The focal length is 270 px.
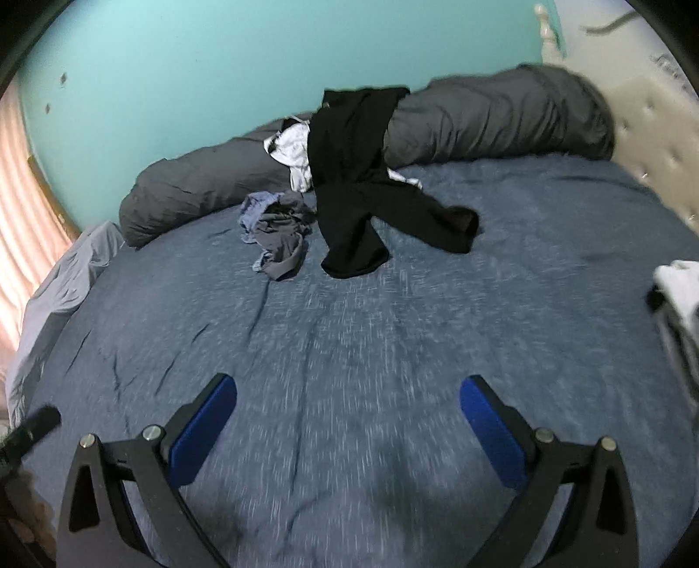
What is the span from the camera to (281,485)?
0.719ft

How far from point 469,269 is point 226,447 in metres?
0.398

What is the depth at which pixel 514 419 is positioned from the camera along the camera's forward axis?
0.244ft

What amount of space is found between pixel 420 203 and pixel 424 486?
43.5cm

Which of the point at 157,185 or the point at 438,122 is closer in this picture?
the point at 438,122

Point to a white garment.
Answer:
(676, 284)

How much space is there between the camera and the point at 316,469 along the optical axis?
228 millimetres

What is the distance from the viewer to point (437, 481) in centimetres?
19.5

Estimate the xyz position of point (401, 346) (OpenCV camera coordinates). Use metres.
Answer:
(0.061, 0.053, 0.305)

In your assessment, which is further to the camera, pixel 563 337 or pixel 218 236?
pixel 218 236

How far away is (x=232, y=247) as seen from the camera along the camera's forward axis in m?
0.566

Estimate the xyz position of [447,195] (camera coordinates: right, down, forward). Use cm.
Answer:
(20.7, -21.9, 50.7)

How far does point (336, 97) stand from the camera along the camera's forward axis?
658mm

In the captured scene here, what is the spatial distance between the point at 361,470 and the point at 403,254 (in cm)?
31.5

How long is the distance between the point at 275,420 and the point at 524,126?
82.9 centimetres

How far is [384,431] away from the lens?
24.2 centimetres

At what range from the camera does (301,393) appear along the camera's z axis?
11.47 inches

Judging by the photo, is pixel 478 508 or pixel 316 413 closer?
pixel 478 508
